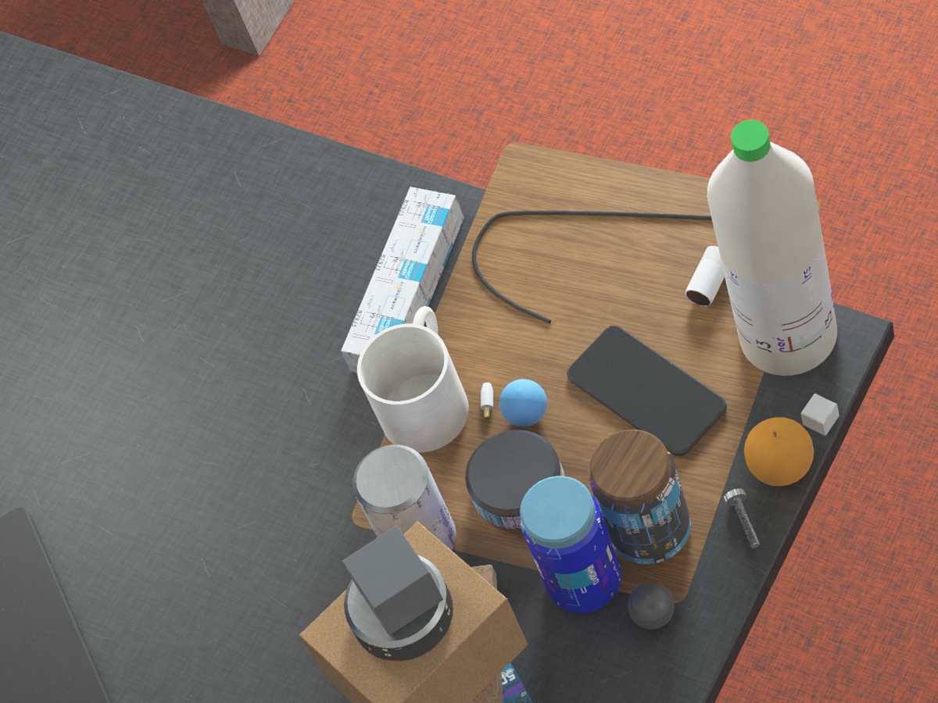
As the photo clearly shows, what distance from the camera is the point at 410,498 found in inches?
85.25

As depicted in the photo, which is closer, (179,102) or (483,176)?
(179,102)

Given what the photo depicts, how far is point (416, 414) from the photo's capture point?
2269 millimetres

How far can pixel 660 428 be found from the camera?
2.28 metres

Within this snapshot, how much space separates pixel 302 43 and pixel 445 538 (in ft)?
4.70

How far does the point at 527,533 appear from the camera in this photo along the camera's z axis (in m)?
2.12

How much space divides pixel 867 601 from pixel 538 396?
31.54 inches

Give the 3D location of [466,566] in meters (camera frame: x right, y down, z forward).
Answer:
(-0.002, 0.177, 2.113)

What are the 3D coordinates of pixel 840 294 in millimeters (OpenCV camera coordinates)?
(457, -70, 3158)

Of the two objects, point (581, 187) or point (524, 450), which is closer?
point (524, 450)

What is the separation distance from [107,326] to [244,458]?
0.709ft

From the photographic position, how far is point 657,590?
216.8 cm

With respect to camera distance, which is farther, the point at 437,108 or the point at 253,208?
the point at 437,108

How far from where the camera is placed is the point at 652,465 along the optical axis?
2.13 metres

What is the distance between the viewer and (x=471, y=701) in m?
2.15

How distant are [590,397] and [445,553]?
26.7cm

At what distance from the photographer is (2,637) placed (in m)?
2.31
